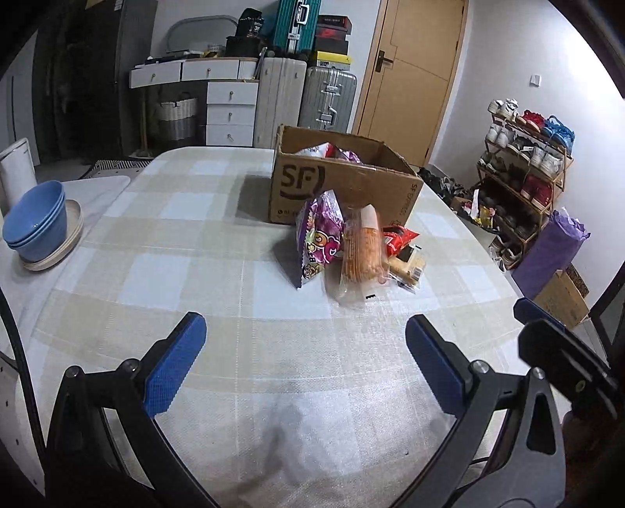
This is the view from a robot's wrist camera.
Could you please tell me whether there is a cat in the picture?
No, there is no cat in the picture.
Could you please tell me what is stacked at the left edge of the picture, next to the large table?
Those are blue bowls stacked on top of some plates.
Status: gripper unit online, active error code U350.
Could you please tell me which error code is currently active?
The active error code is U350.
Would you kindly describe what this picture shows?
A robot's gripper faces a table with a checked cloth, holding an open box and several packaged foods, in a room with suitcases, a white desk, a door and a rack of shoes.
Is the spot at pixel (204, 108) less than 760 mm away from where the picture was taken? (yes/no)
No
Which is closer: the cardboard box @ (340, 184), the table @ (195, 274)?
table
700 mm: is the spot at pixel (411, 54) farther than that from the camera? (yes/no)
Yes
